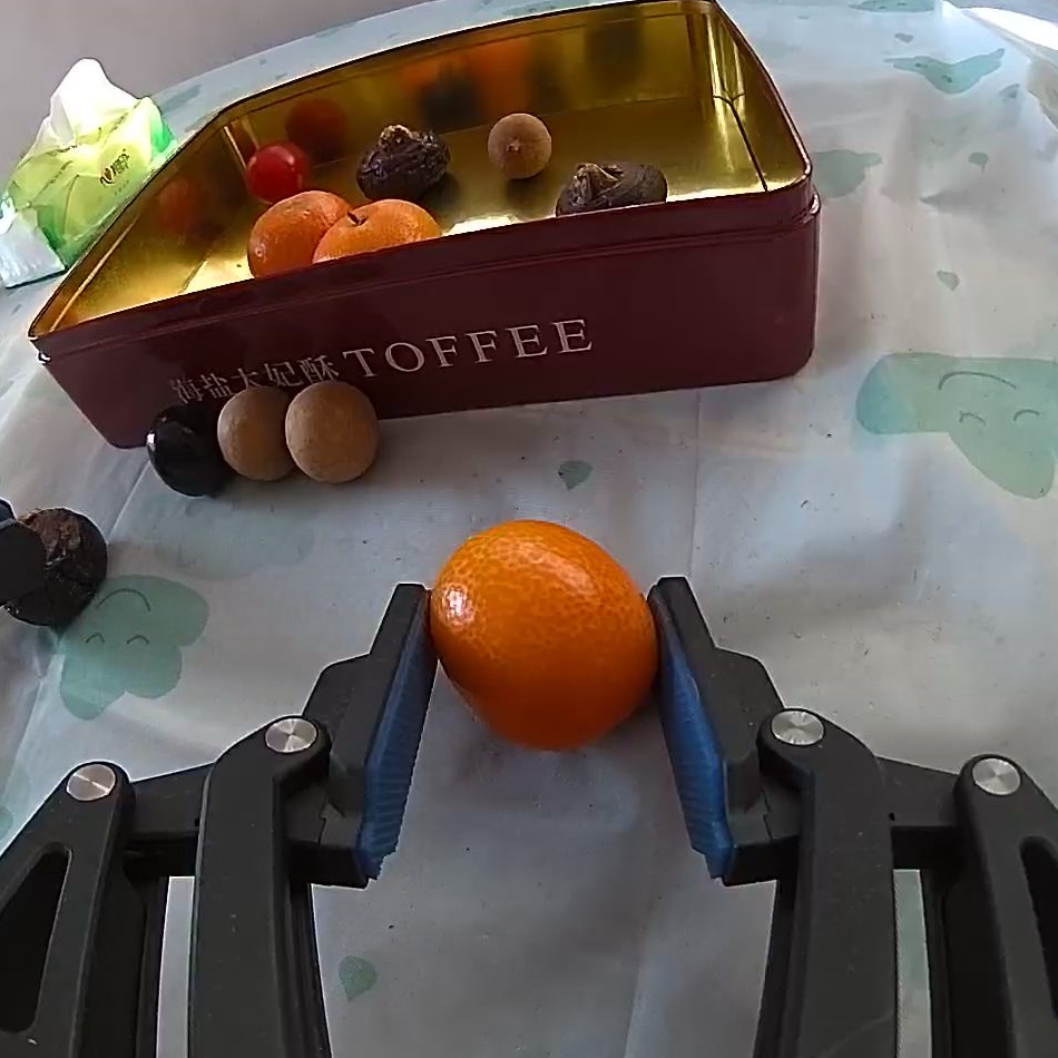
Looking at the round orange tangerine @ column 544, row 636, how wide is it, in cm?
3.3 cm

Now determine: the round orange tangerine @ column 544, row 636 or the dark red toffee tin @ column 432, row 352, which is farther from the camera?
the dark red toffee tin

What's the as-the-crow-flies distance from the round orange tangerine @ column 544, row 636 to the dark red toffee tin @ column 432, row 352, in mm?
84 mm

